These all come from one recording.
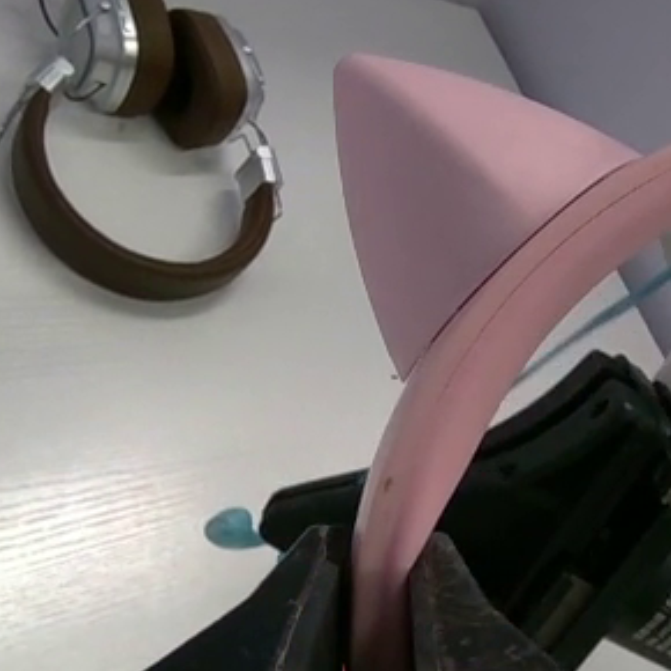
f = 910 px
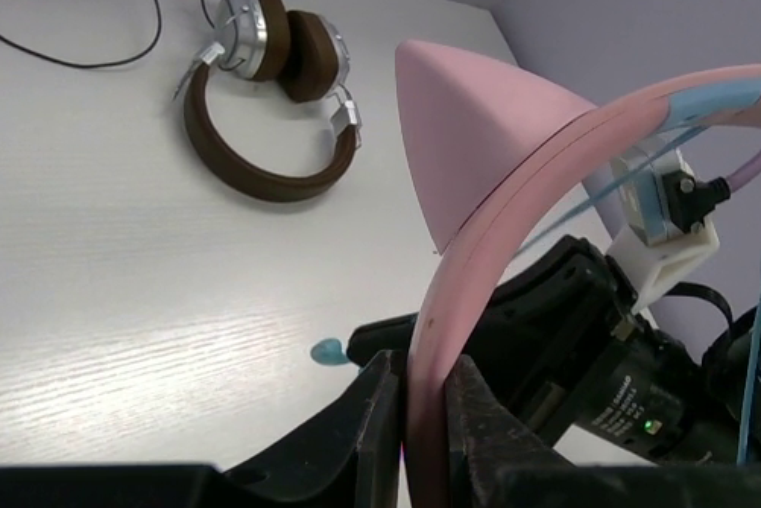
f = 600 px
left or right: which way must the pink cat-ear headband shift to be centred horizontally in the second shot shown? left
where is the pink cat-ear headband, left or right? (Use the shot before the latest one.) right
